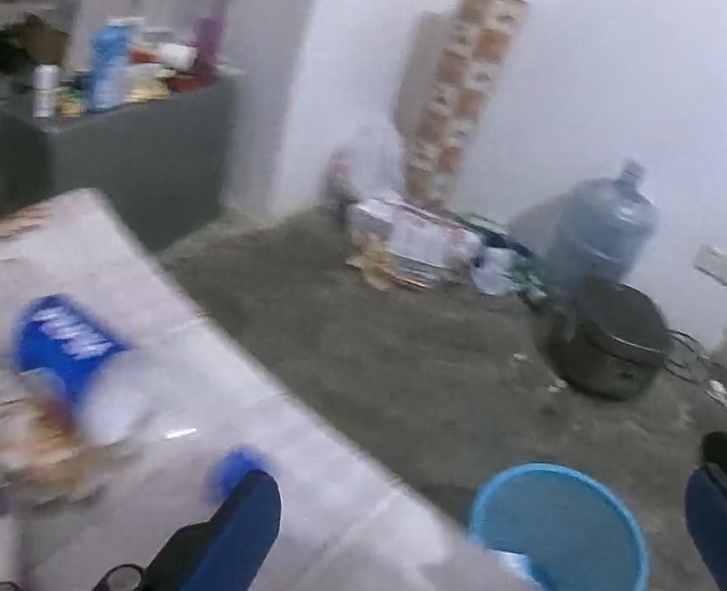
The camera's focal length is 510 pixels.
[request] How much distance separates the camera from the blue label seen at (68,353)?
[reply] Somewhere near 23.9 cm.
[request] does the camera sit more than 42 cm from the white-tiled table seen at (315,552)
[reply] no
[request] Let me check the distance from the white-tiled table seen at (315,552) to the blue label seen at (68,353).
[reply] About 16.9 cm, straight-line.
[request] Camera distance of the spot at (220,114)?
[reply] It's roughly 119.8 cm from the lens.
